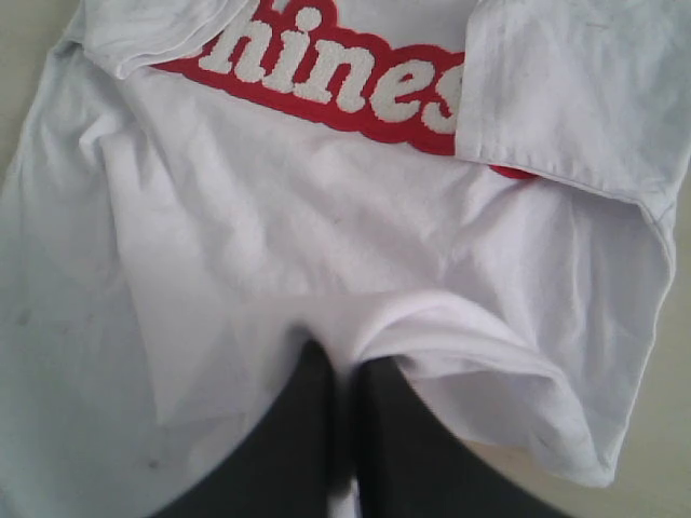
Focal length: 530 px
z offset pixel (222, 124) from pixel (537, 130)	72 millimetres.
z offset pixel (201, 233) from pixel (363, 364)	226 millimetres.
z offset pixel (150, 157) from pixel (513, 60)	60 millimetres.
pixel (222, 124) to pixel (201, 233) dist	73 millimetres.
pixel (174, 273) observed depth	327 millimetres.
line length pixel (174, 273) to pixel (363, 364)	248 millimetres.
Euclidean pixel (513, 60)–pixel (537, 130)	44 millimetres.
